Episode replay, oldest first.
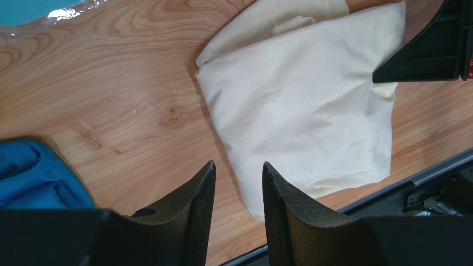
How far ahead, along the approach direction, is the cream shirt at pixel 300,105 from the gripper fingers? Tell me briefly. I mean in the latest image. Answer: Approximately 12.1 cm.
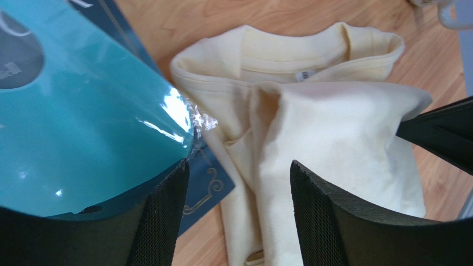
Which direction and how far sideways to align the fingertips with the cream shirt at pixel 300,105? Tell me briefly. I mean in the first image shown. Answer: Just about 6.8 cm right.
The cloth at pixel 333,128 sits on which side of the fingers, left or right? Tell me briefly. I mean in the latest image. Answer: Right, that's it.
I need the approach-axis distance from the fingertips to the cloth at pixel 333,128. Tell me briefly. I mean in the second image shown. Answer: About 4.4 cm, forward only.
